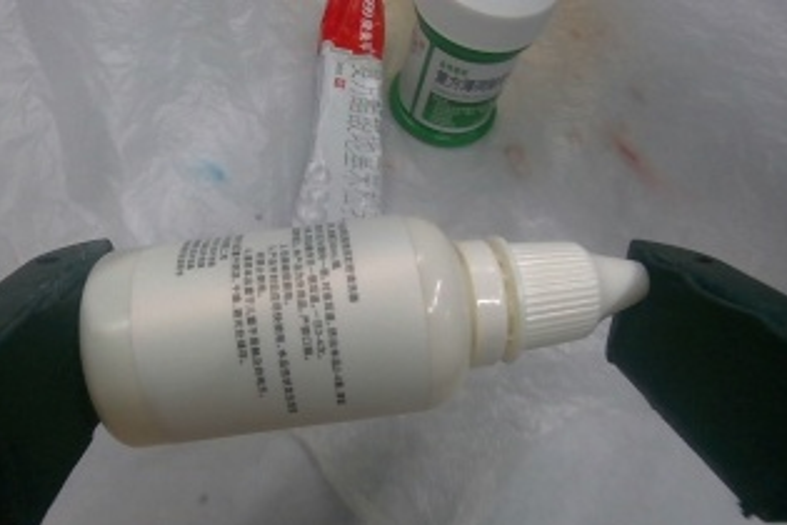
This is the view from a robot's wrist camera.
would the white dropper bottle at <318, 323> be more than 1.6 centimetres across Yes.
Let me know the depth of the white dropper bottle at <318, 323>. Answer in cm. Somewhere near 6.7 centimetres.
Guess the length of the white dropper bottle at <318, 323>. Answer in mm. Best guess, 76 millimetres.
